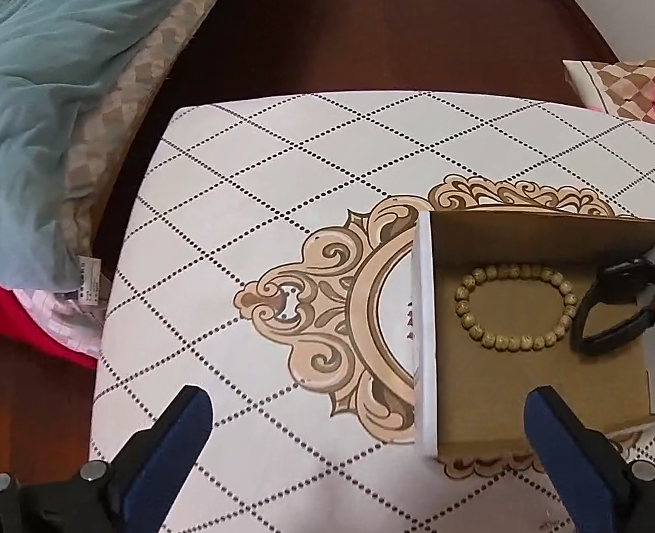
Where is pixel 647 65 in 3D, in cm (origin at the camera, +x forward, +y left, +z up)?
(56.1, -71.2, 47.7)

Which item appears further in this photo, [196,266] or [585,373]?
[196,266]

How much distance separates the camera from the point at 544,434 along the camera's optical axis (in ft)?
0.277

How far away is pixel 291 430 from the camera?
0.222m

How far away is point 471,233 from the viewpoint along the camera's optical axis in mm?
205

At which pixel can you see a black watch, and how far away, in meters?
[624,284], 0.203 meters

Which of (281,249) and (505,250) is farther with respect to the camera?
(281,249)

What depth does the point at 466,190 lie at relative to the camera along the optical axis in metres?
0.275

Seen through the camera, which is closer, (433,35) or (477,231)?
(477,231)

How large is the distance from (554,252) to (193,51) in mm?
1334

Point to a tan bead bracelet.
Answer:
[514,345]

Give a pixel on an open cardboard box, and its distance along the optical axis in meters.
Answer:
[424,340], 0.165 meters

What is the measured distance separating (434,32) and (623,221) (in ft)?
3.770

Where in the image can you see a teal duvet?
(18, 58)

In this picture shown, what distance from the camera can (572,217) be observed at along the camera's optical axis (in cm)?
18.0

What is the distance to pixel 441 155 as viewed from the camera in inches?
11.43

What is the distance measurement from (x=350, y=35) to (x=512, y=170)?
3.396 feet

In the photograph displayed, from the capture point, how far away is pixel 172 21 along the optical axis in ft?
1.570

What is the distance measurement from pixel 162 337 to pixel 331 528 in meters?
0.172

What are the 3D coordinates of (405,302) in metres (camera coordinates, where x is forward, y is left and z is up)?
(0.246, -0.051, -0.023)

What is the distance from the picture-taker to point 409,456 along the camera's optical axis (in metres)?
0.207
